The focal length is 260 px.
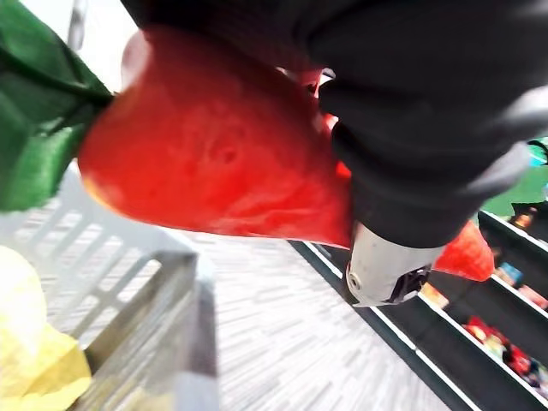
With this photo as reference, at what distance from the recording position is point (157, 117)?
60mm

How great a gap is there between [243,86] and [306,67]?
22 millimetres

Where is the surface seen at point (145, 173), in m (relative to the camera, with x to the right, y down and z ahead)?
(-0.033, -0.010, 0.064)

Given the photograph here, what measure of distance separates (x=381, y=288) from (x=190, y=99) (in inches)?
3.55

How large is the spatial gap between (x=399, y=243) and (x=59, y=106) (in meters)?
0.096

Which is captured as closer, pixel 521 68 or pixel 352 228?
pixel 521 68

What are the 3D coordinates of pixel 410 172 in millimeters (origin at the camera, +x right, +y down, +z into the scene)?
(30, -9, 61)

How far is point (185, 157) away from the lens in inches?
2.46

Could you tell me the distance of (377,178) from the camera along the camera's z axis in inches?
2.47

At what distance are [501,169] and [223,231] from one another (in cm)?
8.1

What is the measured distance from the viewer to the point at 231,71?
0.213 feet

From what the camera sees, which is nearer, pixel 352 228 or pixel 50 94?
pixel 50 94

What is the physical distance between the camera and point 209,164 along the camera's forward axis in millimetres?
64

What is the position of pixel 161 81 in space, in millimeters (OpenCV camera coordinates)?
(-29, -32, 63)

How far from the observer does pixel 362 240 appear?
87 millimetres

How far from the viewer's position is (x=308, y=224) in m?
0.089

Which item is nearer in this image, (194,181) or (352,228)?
(194,181)

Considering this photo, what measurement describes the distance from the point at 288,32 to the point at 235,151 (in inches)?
1.12

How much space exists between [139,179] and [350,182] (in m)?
0.061

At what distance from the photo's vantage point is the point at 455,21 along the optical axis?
0.040 metres

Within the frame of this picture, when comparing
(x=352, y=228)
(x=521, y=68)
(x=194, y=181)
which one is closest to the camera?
(x=521, y=68)

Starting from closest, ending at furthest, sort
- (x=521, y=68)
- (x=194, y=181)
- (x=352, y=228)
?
(x=521, y=68)
(x=194, y=181)
(x=352, y=228)

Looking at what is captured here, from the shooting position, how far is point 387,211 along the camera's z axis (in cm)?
7.1
